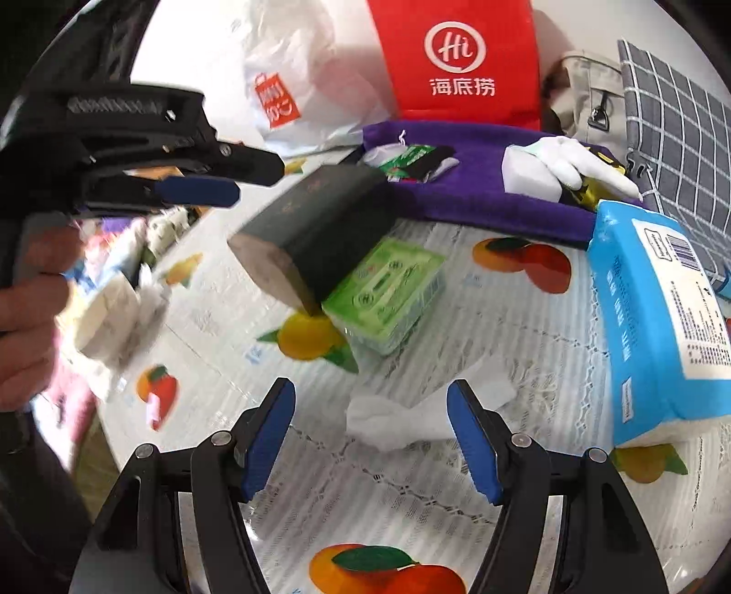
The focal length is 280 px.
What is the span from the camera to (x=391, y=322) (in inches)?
6.45

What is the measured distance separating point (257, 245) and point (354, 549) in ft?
0.638

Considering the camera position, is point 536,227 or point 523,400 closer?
point 523,400

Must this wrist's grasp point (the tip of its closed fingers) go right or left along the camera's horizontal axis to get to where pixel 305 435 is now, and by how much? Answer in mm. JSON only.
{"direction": "left", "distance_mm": 41}

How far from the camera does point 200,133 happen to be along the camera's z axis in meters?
0.070

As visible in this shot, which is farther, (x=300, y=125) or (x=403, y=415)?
(x=300, y=125)

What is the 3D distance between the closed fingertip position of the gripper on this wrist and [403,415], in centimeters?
3.4

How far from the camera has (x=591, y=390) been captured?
0.415 feet

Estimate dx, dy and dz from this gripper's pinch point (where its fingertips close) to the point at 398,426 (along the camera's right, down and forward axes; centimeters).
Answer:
(1.4, 2.8, 1.7)

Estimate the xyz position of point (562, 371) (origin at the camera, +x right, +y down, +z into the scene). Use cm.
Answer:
(11.6, 3.7, 14.0)

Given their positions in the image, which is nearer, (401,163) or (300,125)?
(401,163)

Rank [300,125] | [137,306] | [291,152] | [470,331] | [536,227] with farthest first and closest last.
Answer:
[291,152]
[300,125]
[137,306]
[536,227]
[470,331]

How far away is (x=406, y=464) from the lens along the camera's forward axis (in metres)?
0.132

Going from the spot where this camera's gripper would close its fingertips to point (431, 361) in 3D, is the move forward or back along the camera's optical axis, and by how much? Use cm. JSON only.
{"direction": "forward", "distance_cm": 3.7}

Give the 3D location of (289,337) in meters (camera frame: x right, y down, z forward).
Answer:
(-0.061, 0.020, 0.203)

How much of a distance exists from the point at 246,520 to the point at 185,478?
105mm

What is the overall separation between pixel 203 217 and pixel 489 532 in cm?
53.9

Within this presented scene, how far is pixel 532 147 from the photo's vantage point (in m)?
0.223

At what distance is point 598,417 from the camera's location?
11.6 centimetres

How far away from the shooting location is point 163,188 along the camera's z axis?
118mm

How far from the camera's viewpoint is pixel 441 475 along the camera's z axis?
0.124 meters

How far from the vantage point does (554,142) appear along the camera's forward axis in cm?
19.1

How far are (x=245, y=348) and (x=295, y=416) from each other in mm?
76

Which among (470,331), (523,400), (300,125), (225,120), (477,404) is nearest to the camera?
(477,404)

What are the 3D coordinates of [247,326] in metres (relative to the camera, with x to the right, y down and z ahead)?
(-0.104, 0.013, 0.219)

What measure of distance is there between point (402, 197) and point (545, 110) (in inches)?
11.77

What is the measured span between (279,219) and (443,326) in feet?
0.450
